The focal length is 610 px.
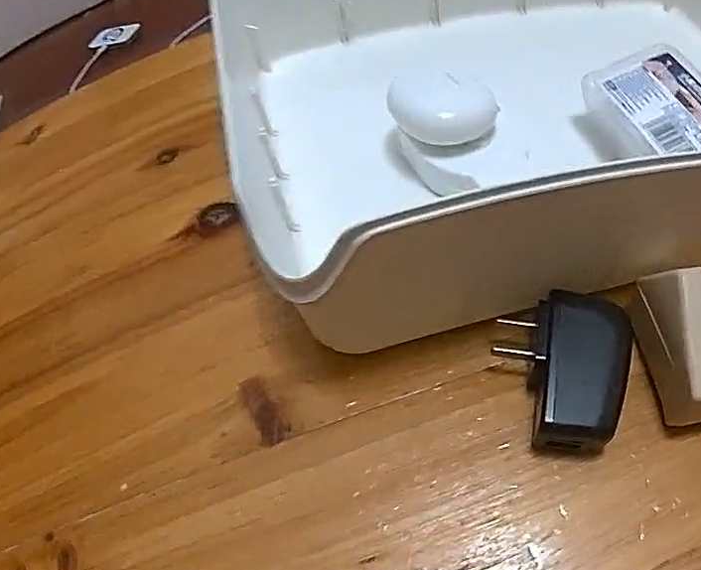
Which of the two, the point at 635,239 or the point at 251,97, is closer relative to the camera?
the point at 635,239

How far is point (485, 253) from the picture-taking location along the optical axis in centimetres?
19.5

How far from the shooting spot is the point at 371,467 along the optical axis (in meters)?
0.22

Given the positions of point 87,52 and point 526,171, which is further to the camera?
point 87,52

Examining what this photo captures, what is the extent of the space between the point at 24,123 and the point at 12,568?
0.32 m

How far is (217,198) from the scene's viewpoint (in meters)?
0.31

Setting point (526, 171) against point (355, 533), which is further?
point (526, 171)

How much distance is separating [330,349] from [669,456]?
0.14 metres

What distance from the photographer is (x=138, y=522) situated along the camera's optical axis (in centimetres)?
21.9

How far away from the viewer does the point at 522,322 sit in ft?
0.78

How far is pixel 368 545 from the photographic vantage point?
0.20m

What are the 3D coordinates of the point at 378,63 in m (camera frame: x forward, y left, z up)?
(0.351, -0.013, 0.135)

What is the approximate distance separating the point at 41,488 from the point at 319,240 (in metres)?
0.17

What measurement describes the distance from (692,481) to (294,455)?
0.15 meters

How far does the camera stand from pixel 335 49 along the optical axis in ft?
1.20

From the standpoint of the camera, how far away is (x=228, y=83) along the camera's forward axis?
225 millimetres

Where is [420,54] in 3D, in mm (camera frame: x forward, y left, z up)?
(352, -38, 142)
